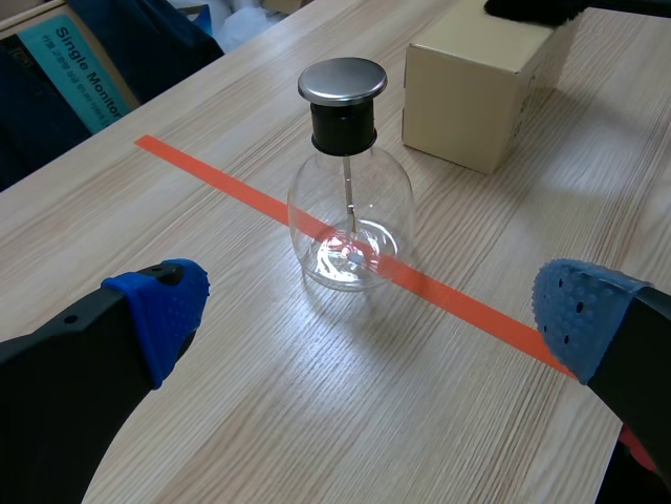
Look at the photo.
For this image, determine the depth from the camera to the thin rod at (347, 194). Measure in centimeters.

26

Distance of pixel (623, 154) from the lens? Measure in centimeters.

39

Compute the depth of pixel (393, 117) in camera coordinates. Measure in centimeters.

46

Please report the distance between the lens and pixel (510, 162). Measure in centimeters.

39

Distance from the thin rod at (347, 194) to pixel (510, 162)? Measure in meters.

0.21

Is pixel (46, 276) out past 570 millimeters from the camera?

no

